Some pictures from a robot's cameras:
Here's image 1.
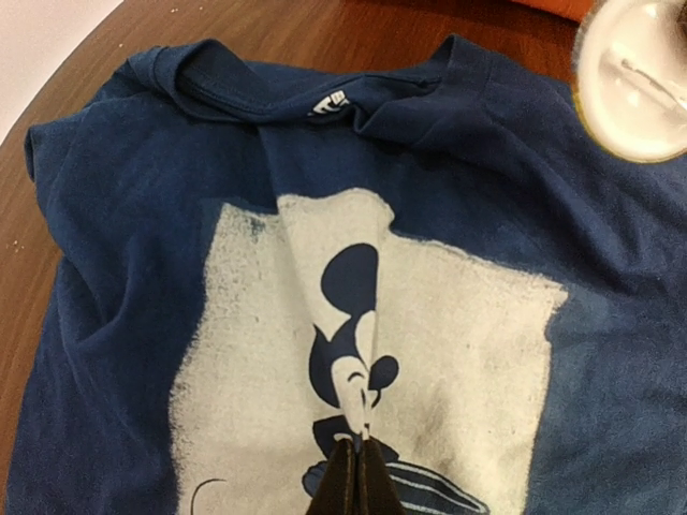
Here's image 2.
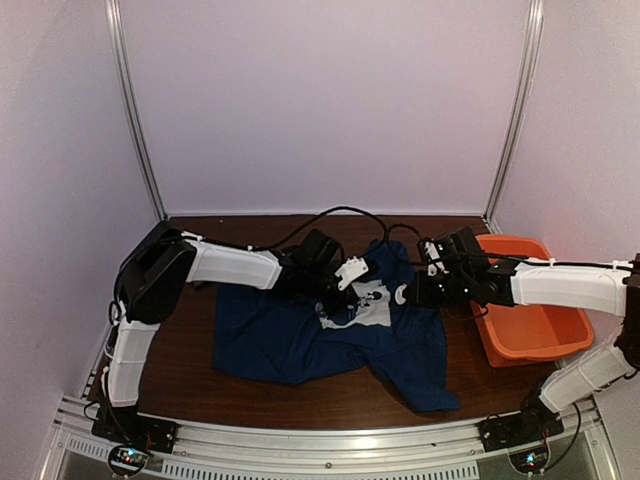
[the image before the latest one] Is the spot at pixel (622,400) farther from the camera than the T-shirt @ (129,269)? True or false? False
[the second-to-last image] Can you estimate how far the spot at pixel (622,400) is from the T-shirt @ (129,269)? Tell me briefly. Best guess: 190 millimeters.
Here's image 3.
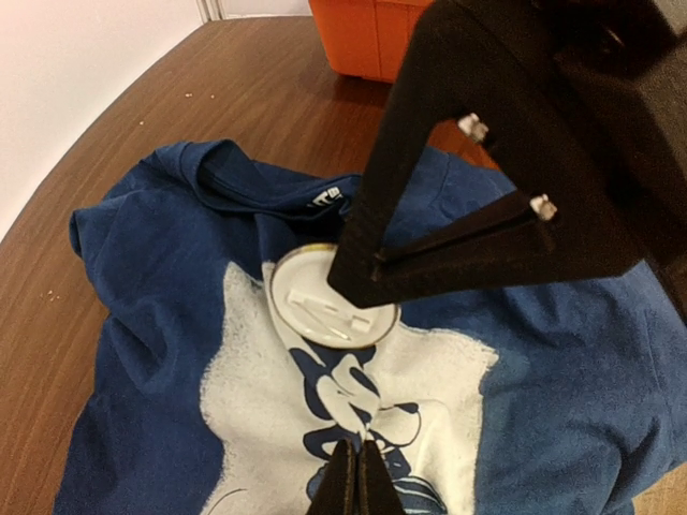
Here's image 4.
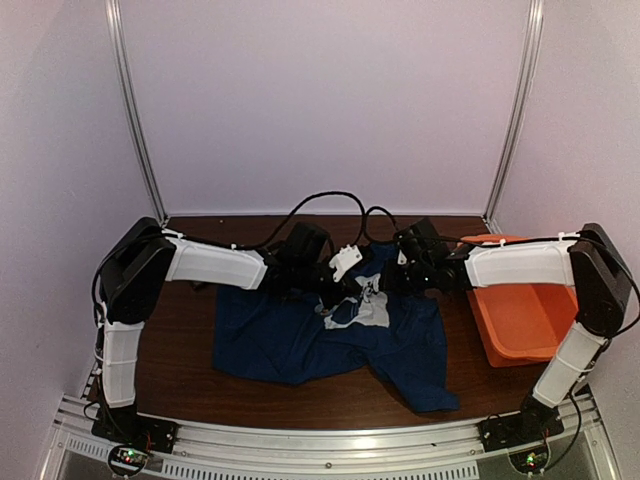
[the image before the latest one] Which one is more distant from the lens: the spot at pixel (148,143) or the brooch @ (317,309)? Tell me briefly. Probably the spot at pixel (148,143).
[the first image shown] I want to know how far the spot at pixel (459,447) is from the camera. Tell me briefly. I'd estimate 104 millimeters.
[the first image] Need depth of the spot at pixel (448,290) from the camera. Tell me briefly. Looks like 133 millimeters.
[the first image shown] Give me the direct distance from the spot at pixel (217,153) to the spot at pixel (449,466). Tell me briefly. roughly 158 millimeters
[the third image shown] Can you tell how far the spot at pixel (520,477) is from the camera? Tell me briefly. Looks like 133 millimeters.
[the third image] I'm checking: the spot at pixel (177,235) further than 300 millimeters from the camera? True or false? False
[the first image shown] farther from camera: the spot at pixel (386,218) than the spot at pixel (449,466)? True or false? True
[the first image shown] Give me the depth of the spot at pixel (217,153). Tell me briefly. Estimated at 153 millimeters.
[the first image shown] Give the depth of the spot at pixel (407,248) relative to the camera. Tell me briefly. It's roughly 141 millimeters from the lens.
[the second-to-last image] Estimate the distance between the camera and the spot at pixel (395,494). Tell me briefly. Depth: 65 millimeters.
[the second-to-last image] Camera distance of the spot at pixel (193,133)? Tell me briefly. Looks like 296 millimeters.
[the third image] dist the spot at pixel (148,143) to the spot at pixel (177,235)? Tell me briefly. Estimated: 179 millimeters.
